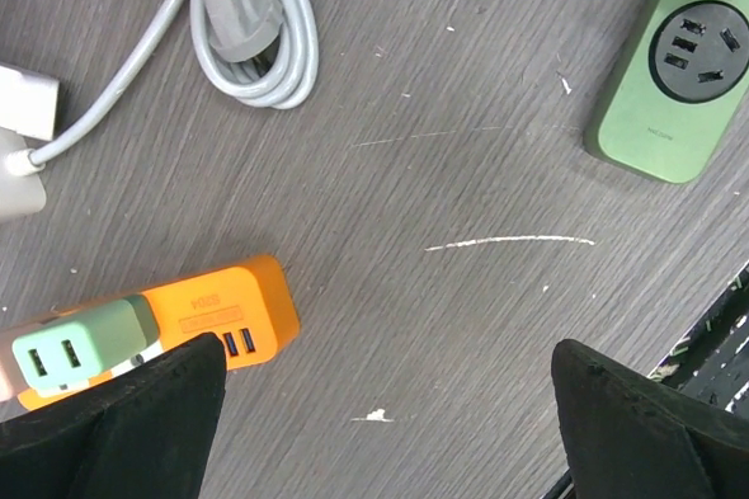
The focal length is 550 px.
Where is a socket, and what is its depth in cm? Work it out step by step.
Pixel: (659, 119)
Opposite edges: (635, 27), (748, 88)
Span in pixels = √((748 − 635)² + (88 − 27)²) = 128 px
Physical span ≈ 4.8 cm
Depth = focal length × physical span ÷ span in pixels = 550 × 4.8 ÷ 128 = 20.6 cm
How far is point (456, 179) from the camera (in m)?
0.26
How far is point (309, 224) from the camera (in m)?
0.28
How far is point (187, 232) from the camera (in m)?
0.29
